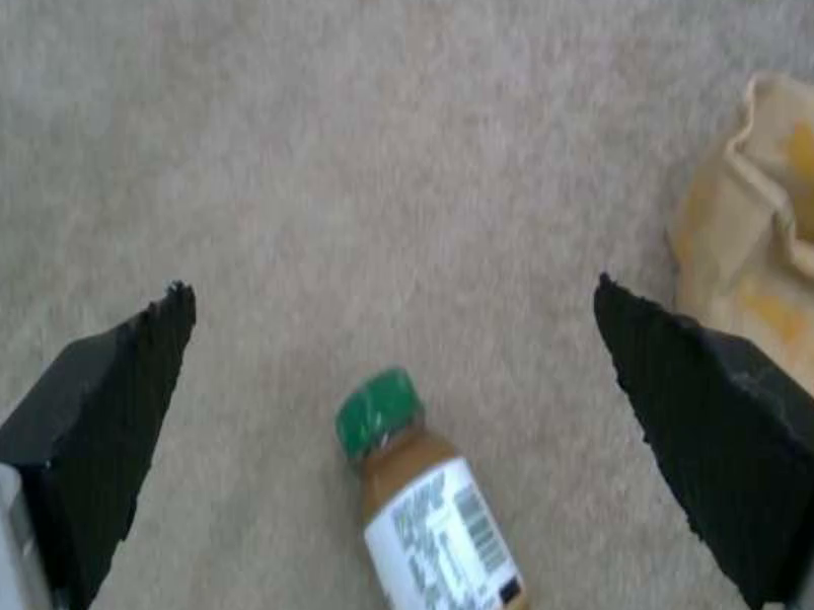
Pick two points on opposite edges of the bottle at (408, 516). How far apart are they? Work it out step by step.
True span ≈ 4.9 cm
Endpoints: (365, 537), (475, 485)
Span in the image = √((475 − 365)² + (537 − 485)²) = 122 px
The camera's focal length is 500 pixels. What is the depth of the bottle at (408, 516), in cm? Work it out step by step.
Distance = focal length × true span / span in the image = 500 × 4.9 / 122 = 20.1 cm
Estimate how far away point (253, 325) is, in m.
0.282
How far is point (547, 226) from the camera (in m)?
0.306
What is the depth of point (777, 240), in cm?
23.8
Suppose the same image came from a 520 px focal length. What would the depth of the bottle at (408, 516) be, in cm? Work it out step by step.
Distance = focal length × true span / span in the image = 520 × 4.9 / 122 = 20.9 cm
